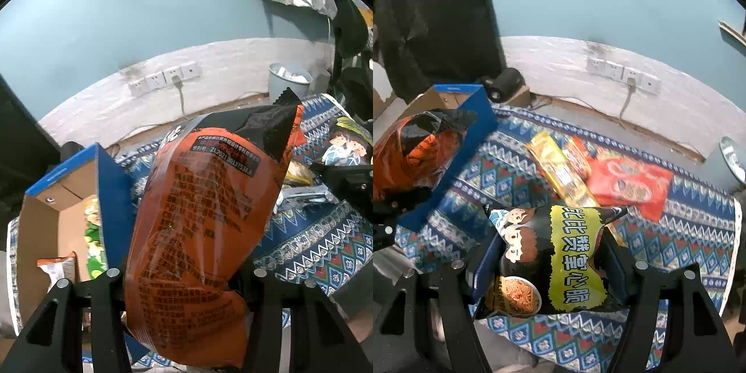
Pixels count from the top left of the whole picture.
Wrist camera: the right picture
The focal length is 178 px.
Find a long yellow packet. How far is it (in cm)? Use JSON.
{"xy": [560, 169], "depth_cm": 25.7}
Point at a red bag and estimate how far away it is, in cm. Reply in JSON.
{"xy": [631, 183], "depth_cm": 26.2}
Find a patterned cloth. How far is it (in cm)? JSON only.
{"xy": [505, 178], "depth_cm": 31.5}
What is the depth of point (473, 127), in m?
0.32
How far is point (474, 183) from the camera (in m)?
0.30
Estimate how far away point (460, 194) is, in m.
0.29
